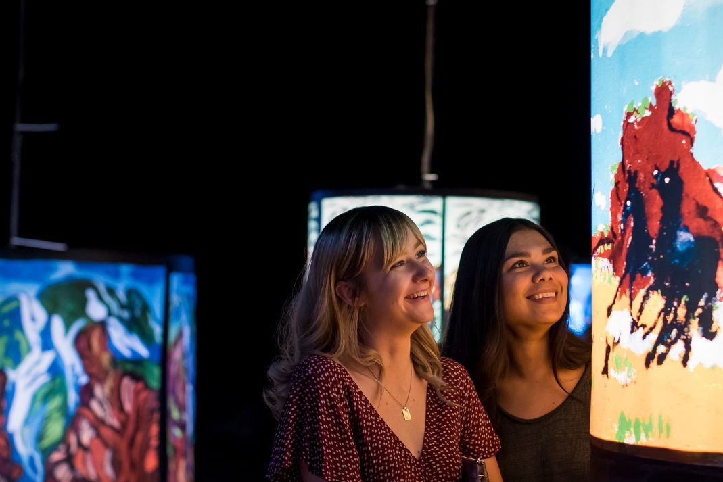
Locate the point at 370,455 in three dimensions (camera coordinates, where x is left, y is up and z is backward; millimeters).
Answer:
(-18, -411, -2599)

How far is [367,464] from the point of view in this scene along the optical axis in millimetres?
2608

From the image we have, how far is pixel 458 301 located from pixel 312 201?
7.05 metres

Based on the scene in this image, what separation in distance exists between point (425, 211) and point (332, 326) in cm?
706

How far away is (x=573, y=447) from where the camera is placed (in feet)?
9.97

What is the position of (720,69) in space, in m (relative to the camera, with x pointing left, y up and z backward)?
(-0.48, 0.23, -1.82)

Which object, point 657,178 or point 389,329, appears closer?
point 657,178

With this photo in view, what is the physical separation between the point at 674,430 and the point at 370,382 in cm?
94

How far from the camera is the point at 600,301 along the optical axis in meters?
2.06

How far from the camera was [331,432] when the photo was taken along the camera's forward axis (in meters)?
2.56

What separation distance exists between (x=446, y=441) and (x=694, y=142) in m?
1.07

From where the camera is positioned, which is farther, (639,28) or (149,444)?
(149,444)

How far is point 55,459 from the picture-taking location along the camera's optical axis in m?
10.2

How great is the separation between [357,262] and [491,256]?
20.2 inches

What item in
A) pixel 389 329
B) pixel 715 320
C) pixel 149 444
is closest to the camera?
pixel 715 320

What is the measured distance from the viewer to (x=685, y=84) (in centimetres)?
185

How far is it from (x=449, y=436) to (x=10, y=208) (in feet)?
32.2

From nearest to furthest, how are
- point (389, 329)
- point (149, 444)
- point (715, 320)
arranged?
point (715, 320) < point (389, 329) < point (149, 444)

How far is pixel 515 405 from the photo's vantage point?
313 centimetres

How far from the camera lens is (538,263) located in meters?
3.10

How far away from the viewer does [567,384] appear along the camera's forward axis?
3.14 metres

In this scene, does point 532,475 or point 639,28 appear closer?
point 639,28

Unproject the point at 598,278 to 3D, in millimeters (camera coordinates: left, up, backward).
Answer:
(-364, -57, -2088)
